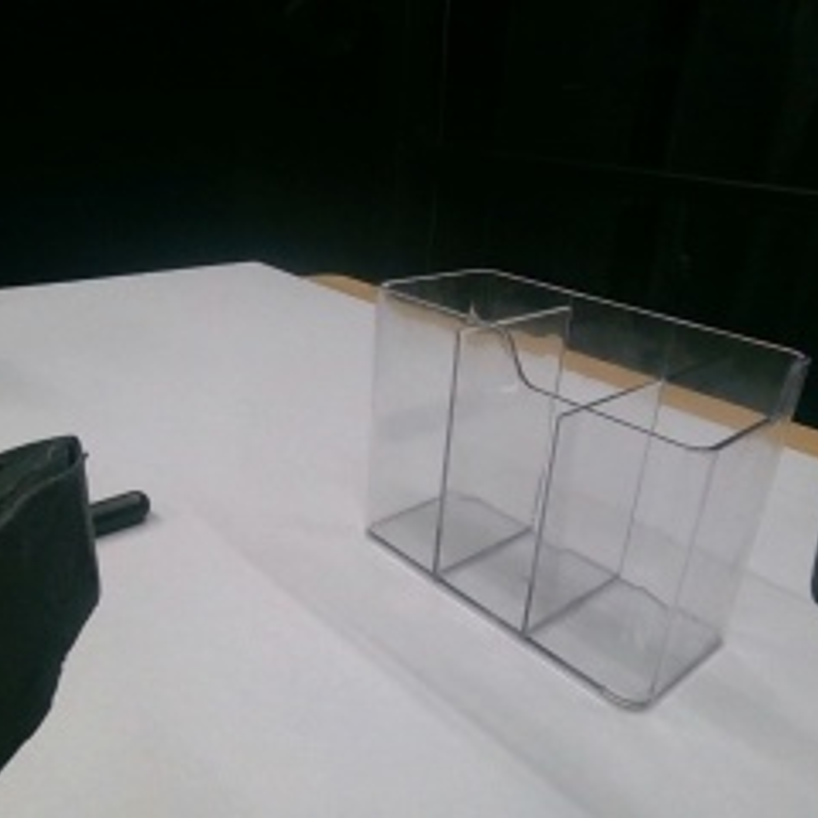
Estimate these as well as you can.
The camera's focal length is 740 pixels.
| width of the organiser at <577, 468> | 0.131 meters |
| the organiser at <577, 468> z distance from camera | 0.209 meters |
